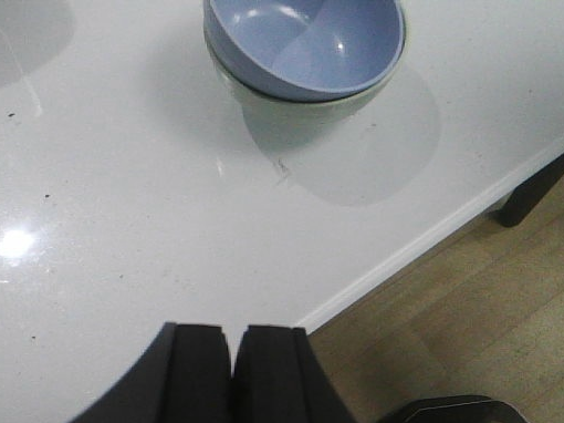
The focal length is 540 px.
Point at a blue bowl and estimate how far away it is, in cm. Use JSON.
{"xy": [296, 50], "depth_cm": 39.7}
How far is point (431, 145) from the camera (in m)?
0.385
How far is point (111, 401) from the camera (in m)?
0.083
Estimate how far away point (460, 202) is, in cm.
36.7
